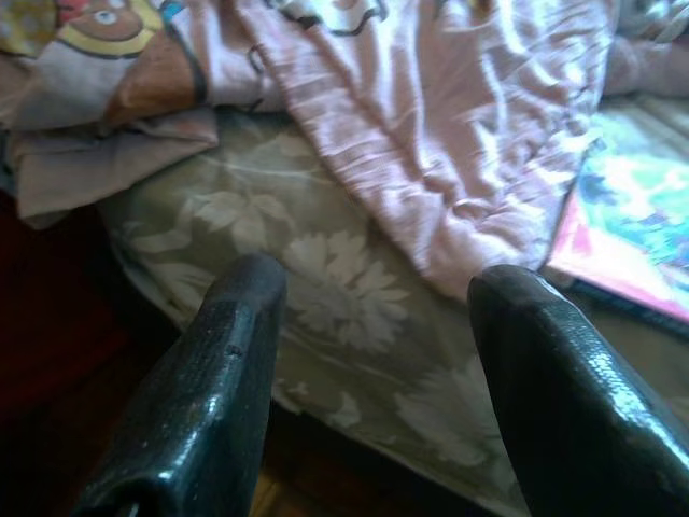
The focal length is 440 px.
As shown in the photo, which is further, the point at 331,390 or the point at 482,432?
the point at 331,390

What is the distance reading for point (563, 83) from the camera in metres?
0.353

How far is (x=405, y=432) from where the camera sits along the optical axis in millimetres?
391

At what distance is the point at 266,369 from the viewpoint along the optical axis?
0.077m

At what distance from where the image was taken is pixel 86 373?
71.8 cm

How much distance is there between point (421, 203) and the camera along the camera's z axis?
0.299m

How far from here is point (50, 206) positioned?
1.117ft

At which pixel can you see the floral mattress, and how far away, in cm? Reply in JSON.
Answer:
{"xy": [323, 279], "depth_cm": 31.6}

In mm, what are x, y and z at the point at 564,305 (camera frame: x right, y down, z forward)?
(36, 7, 74)

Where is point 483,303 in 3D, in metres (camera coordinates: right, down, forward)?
(0.028, 0.009, 0.094)

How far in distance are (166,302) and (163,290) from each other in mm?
23

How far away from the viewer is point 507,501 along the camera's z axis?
1.242ft

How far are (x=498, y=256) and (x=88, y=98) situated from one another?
0.304 meters

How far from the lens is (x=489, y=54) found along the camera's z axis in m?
0.350

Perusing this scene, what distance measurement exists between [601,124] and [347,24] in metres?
0.255

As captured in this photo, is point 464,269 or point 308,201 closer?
point 464,269

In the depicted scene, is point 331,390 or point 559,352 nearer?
point 559,352

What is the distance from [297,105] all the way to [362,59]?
2.83 inches
